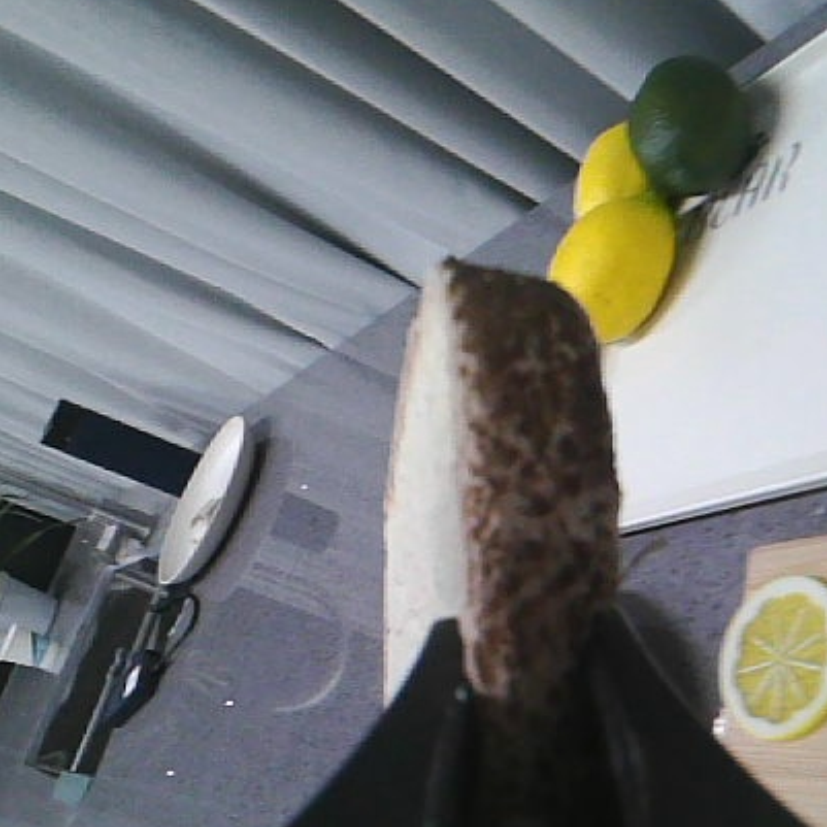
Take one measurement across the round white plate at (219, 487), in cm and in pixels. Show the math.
Actual size ~ 20.5 cm
Opposite edges: (169, 584), (247, 428)
Size in the image = sqrt((247 - 169)**2 + (584 - 428)**2) = 174 px
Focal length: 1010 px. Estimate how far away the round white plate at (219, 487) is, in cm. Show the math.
Depth = focal length * actual size / size in the image = 1010 * 20.5 / 174 = 119.0 cm
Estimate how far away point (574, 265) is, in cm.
54.6
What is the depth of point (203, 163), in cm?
92.7
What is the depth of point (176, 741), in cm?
99.1
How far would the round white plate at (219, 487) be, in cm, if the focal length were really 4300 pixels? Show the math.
Depth = focal length * actual size / size in the image = 4300 * 20.5 / 174 = 506.6 cm
